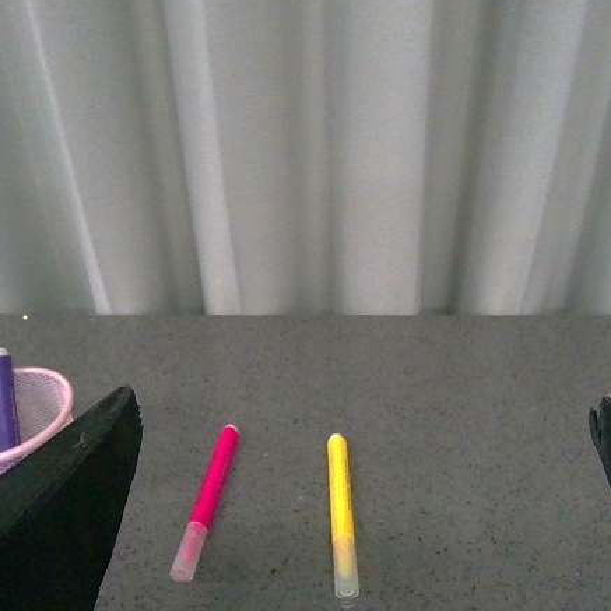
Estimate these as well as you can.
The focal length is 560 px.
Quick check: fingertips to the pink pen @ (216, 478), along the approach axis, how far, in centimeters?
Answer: Estimated 21.5 centimeters.
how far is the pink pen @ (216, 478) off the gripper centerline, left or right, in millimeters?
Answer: For the pink pen @ (216, 478): 83 millimeters left.
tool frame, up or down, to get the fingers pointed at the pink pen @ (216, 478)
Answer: Shift down.
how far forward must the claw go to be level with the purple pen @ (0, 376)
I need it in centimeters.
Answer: Roughly 21.4 centimeters ahead of the tips.
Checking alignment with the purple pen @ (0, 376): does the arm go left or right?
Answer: Left for the purple pen @ (0, 376).
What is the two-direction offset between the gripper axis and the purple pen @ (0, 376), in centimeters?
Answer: You'd move 22.0 centimeters left and 17.2 centimeters down.
